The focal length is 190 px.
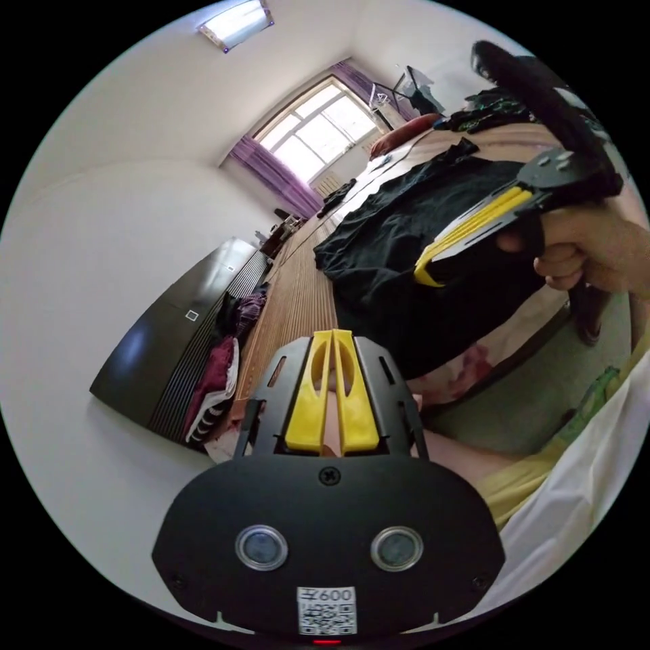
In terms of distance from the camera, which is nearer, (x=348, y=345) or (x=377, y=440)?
(x=377, y=440)

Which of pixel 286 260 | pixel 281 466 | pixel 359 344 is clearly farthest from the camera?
pixel 286 260

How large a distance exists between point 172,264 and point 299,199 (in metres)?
3.38

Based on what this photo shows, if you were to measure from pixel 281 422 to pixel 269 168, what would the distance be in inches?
188.56

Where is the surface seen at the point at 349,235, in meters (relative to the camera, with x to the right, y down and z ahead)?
(0.075, -0.338, 0.624)

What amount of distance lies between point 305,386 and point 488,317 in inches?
10.25

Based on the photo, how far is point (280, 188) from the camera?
11.088 ft

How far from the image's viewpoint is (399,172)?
0.67 meters

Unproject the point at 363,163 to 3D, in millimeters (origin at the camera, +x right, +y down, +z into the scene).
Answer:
(788, -3704, 3222)

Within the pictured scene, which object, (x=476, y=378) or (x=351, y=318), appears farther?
(x=351, y=318)

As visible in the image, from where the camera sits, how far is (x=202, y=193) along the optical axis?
2.02 meters

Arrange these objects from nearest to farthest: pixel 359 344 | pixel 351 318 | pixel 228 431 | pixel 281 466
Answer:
pixel 281 466 < pixel 359 344 < pixel 351 318 < pixel 228 431

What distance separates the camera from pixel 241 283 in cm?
165.2

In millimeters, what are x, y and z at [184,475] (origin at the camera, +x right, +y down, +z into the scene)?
(-734, 740, 633)

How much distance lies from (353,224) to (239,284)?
1339 millimetres

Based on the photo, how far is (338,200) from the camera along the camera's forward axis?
122.6cm

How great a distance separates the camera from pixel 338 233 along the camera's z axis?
2.375 ft

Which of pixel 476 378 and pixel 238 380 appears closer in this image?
pixel 476 378

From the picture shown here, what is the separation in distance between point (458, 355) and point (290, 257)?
115.1cm

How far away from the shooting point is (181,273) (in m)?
1.23

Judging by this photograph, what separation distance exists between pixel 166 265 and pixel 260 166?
3.53m

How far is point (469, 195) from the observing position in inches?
10.52

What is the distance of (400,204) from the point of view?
46.5 centimetres
